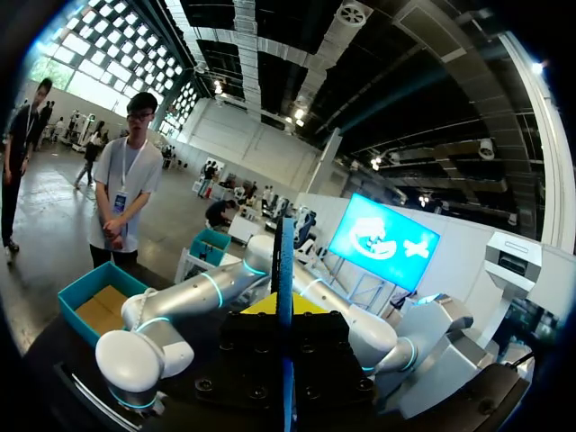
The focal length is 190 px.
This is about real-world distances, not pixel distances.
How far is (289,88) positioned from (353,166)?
424.3cm

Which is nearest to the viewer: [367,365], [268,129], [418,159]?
[367,365]

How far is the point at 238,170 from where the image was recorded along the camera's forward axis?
7.790 meters

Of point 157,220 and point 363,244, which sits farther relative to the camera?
point 157,220

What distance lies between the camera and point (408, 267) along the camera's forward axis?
62.30 inches

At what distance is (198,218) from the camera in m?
4.749

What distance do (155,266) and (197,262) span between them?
1.212 meters

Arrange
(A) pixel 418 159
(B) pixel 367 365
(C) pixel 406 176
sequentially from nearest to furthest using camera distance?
1. (B) pixel 367 365
2. (A) pixel 418 159
3. (C) pixel 406 176

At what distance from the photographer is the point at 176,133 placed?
750.1 cm

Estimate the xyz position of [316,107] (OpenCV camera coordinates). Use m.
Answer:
(1.058, -4.036, 5.902)

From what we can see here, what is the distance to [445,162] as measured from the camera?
4.014m

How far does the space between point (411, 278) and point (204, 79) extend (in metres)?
9.923

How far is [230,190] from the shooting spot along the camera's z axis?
731.9cm

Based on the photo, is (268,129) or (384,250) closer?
(384,250)

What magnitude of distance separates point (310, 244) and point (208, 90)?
8575 millimetres

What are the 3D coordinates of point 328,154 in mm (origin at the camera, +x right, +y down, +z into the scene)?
(1587, -2485, 6748)

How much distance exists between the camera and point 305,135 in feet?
25.728

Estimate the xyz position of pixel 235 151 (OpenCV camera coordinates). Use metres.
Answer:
(-2.296, -3.072, 7.911)

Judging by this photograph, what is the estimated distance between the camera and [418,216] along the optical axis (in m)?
3.072

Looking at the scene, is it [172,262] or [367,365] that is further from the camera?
[172,262]

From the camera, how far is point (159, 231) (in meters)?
3.006

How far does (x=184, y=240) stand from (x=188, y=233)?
17.49 inches

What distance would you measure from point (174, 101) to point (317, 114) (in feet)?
20.737
